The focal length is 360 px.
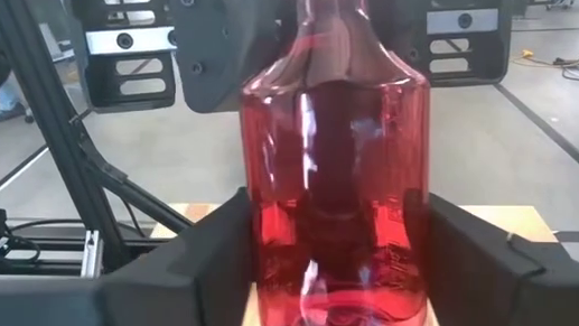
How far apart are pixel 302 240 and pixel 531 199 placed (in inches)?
90.25

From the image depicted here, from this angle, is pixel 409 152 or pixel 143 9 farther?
pixel 143 9

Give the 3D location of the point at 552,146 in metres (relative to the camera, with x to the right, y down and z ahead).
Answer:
(1.768, -0.113, 2.373)

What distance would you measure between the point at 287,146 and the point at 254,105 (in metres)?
0.012

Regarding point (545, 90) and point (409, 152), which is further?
point (545, 90)

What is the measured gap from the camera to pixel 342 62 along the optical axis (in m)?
0.079

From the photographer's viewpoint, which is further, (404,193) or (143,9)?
(143,9)

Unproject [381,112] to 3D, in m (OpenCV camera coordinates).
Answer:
(0.020, -0.011, 0.078)

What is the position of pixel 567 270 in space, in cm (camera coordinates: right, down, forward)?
(4.8, 1.8, 6.1)

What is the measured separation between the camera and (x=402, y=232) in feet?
0.275

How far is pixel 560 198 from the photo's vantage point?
76.19 inches

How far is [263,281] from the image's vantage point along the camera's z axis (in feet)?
0.304

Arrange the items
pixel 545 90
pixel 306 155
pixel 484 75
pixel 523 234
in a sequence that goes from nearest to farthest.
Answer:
pixel 306 155, pixel 484 75, pixel 523 234, pixel 545 90

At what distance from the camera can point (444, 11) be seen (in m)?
0.132

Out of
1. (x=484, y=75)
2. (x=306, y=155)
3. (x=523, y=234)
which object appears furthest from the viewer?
(x=523, y=234)

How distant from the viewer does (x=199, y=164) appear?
236.4cm

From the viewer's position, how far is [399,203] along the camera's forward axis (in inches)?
3.26

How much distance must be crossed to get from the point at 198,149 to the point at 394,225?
8.296ft

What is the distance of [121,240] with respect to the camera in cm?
59.4

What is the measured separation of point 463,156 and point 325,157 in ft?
8.282

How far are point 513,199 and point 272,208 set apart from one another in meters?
2.250

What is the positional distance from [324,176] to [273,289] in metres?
0.032

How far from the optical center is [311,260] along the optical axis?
0.277 feet
